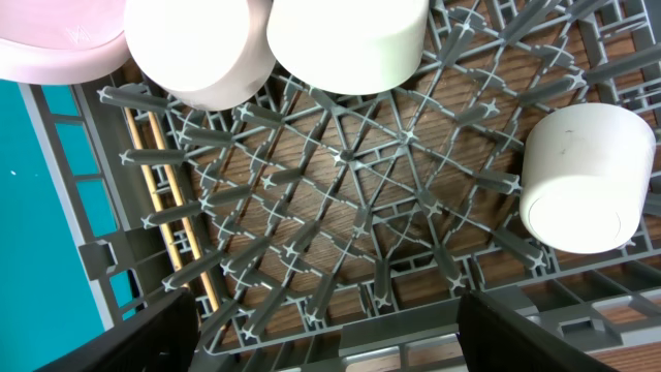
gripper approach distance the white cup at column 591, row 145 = 4.8 in.
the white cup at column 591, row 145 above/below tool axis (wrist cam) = Up 0.4 in.
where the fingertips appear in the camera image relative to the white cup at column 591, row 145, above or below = Below.
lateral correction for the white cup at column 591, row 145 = Right.
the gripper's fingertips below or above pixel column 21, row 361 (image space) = Above.
